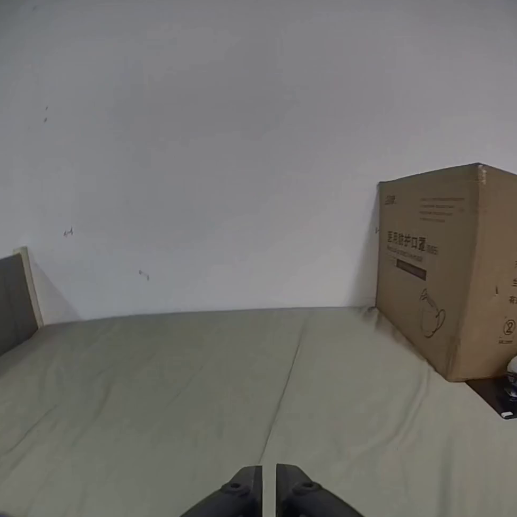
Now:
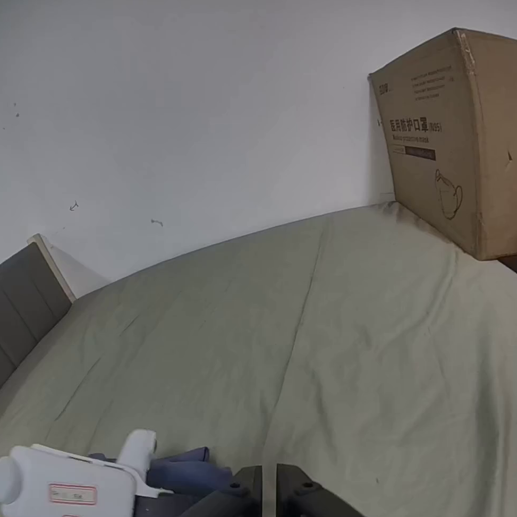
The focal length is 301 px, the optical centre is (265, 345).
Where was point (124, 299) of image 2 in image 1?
[94, 343]
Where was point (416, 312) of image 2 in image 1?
[386, 427]
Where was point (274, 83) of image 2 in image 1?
[292, 170]
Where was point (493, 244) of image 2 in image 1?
[464, 367]
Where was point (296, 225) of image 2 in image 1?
[278, 312]
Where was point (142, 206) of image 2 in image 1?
[134, 254]
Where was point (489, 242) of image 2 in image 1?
[461, 365]
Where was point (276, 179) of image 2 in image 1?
[268, 263]
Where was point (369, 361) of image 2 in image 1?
[339, 471]
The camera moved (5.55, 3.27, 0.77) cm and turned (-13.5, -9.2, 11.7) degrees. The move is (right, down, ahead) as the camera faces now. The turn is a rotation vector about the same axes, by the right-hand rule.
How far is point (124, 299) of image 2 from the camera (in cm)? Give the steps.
Match in image 1: (94, 343)
Lens distortion: too large to triangulate
Depth ~ 96.7 cm
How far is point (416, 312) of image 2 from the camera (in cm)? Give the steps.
Match in image 1: (386, 427)
Lens distortion: too large to triangulate
Depth ~ 46.4 cm
